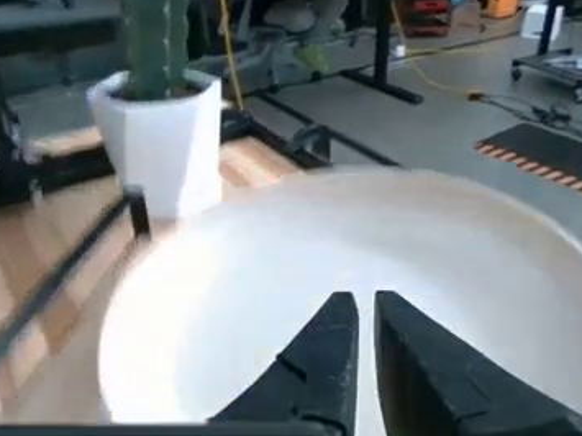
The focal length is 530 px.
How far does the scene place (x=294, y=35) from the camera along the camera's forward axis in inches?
139.22

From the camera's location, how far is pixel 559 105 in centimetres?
337.6

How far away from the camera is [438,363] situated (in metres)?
0.073

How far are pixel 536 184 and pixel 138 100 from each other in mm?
2364

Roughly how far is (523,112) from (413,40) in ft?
5.605

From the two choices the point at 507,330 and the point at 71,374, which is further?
the point at 71,374

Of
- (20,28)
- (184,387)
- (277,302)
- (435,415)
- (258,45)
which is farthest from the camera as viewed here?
(258,45)

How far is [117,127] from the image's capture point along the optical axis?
0.579 metres

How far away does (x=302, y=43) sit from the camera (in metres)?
3.578

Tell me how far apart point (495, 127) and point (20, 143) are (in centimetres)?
291.0

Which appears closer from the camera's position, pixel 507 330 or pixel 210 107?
pixel 507 330

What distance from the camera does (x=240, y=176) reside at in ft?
2.389

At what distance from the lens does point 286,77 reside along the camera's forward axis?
3.696m

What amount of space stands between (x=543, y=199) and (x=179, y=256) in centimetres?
247.2

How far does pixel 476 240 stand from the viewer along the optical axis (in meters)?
0.252

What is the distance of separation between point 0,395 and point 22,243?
22.6cm

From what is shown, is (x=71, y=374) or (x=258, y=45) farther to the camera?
(x=258, y=45)

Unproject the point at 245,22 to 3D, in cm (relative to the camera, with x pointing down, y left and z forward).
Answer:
(-126.5, 29.2, 346.7)

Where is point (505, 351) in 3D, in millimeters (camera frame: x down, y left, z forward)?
(54, -87, 212)

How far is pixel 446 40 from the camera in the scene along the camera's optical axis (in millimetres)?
4684

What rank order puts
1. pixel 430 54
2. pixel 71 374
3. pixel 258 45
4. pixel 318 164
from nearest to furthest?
pixel 71 374, pixel 318 164, pixel 258 45, pixel 430 54

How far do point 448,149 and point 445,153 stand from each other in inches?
2.07

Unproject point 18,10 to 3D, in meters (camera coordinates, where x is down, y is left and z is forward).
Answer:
(-0.377, 0.493, 0.991)
